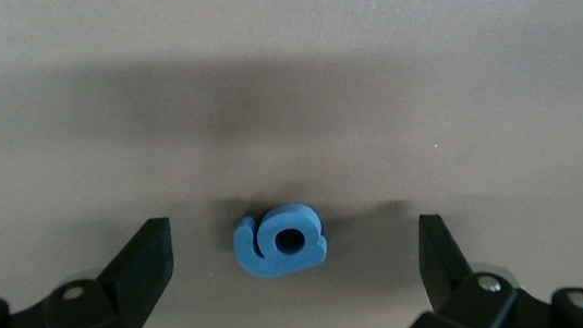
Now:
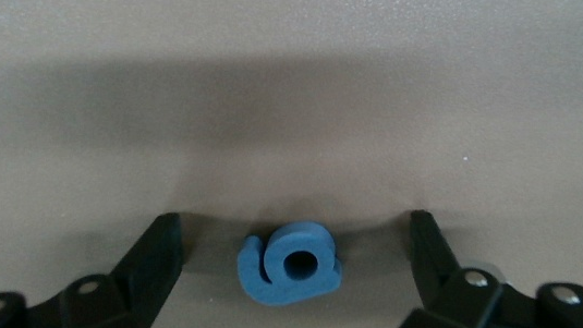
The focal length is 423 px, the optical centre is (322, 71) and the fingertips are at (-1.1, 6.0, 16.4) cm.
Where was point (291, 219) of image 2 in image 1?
[281, 201]
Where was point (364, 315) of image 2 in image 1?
[348, 286]
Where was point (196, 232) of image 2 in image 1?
[198, 214]
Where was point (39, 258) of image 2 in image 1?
[56, 239]
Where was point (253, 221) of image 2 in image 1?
[247, 203]
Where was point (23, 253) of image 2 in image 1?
[42, 234]
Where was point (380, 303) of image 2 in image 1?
[362, 275]
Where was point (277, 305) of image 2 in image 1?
[269, 277]
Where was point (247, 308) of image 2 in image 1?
[243, 280]
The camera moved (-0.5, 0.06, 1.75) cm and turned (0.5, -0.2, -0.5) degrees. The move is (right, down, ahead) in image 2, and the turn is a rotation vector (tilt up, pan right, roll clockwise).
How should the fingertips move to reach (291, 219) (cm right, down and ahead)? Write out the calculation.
In image 1: (281, 201)
Lens distortion: small
Corrected for the turn = (281, 201) rotated by (-0.5, 0.2, 0.5) degrees = (281, 205)
Disparity in y = 205 - 219 = -14 px
Pixels from centre = 205 - 71 = 134 px
Depth = (focal length × move down - pixels from centre × move ahead) / disparity = (423 × 0.06 - 134 × 1.75) / (-14) = (25.38 - 234.5) / (-14) = -209.12 / (-14) = 14.9 cm
Right of the camera = (x - centre x) × depth / focal length = (291 - 322) × 14.9 / 423 = -1.1 cm
Down from the camera = (y - centre y) × depth / focal length = (219 - 71) × 14.9 / 423 = 5.2 cm
Offset = (right, down, depth) - fingertips = (-1.1, 5.2, 14.9) - (-1.1, 6.0, 16.4) = (0.0, -0.8, -1.5) cm
Would closing now pinch that exact spot? yes
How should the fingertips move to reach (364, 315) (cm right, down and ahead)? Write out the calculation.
In image 1: (348, 286)
Lens distortion: small
Corrected for the turn = (348, 286) rotated by (-0.5, 0.2, 0.5) degrees = (348, 291)
Disparity in y = 291 - 315 = -24 px
Pixels from centre = 291 - 71 = 220 px
Depth = (focal length × move down - pixels from centre × move ahead) / disparity = (423 × 0.06 - 220 × 1.75) / (-24) = (25.38 - 385) / (-24) = -359.62 / (-24) = 15.0 cm
Right of the camera = (x - centre x) × depth / focal length = (364 - 322) × 15.0 / 423 = 1.5 cm
Down from the camera = (y - centre y) × depth / focal length = (315 - 71) × 15.0 / 423 = 8.7 cm
Offset = (right, down, depth) - fingertips = (1.5, 8.7, 15.0) - (-1.1, 6.0, 16.4) = (2.6, 2.7, -1.4) cm
Would closing now pinch that exact spot? no
